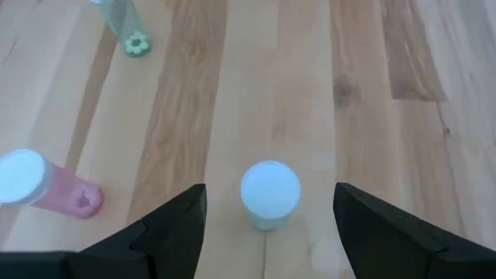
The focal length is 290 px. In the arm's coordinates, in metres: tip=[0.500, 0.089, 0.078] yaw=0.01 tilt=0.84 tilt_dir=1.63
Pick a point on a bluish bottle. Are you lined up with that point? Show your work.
Bluish bottle: at (269, 194)
Going straight down, the gripper lands at: (271, 205)
Error right in the image: about -0.001 m
Error up in the image: about 0.004 m
Image right, in the arm's axes = (cos(yaw), sin(yaw)) = (cos(0.01), sin(0.01)) = (1.000, 0.010)
Image up, in the arm's axes = (-sin(yaw), cos(yaw)) = (-0.010, 1.000)
Move = error right * image right + error up * image up = -0.001 * (1.000, 0.010) + 0.004 * (-0.010, 1.000) = (-0.001, 0.004) m
Target = tip + move = (0.500, 0.089) + (-0.001, 0.004) = (0.499, 0.093) m
Length of the move = sqrt((-0.001)^2 + 0.004^2) = 0.004 m
Lined up (within 0.02 m)? 0.004 < 0.02, so yes
